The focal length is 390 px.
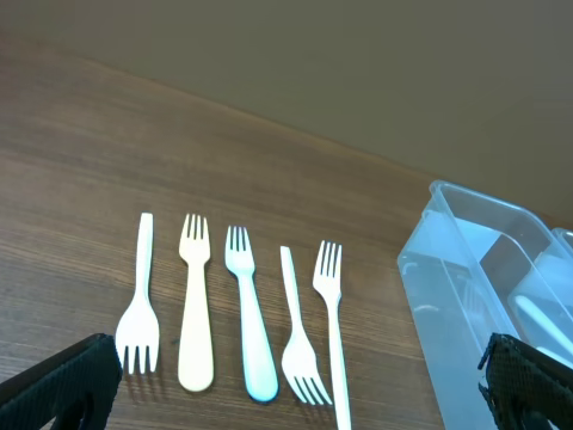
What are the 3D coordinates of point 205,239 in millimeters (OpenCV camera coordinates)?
(-71, 22, 350)

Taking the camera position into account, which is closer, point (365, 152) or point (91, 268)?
point (91, 268)

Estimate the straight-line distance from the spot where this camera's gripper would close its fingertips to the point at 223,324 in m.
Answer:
0.206

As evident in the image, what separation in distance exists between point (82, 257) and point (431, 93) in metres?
0.498

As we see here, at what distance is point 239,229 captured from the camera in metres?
0.376

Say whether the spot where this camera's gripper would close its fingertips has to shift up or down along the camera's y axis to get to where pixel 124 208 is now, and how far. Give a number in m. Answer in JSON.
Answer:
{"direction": "up", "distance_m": 0.040}

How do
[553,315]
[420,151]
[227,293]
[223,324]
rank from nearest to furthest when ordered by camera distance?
[223,324], [227,293], [553,315], [420,151]

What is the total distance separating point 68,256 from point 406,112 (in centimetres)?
48.5

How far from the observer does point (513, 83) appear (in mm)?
544

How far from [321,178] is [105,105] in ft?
0.914

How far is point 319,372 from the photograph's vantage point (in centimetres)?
28.3

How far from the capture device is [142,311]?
27.2 cm

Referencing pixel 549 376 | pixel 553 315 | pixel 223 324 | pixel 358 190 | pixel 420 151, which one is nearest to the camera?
pixel 549 376

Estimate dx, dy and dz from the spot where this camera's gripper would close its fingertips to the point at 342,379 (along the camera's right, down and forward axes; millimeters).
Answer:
(37, 86, 186)

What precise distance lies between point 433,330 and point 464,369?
0.167 ft

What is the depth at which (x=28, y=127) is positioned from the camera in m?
0.395

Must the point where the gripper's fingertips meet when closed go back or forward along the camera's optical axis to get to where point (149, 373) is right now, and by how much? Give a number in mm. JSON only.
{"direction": "forward", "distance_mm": 149}

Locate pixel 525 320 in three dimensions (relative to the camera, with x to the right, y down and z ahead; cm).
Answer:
(24.4, 10.8, 38.0)

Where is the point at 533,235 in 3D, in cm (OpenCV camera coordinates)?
(25.5, 2.2, 38.6)

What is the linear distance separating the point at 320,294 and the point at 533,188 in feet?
1.691

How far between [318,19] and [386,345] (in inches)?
16.38

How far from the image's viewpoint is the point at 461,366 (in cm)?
27.8

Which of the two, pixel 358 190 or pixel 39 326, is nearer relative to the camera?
pixel 39 326

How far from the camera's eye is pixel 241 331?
11.40 inches

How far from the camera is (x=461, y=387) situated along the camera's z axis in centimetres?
27.2

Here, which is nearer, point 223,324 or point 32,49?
point 223,324

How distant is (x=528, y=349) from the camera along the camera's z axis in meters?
0.079
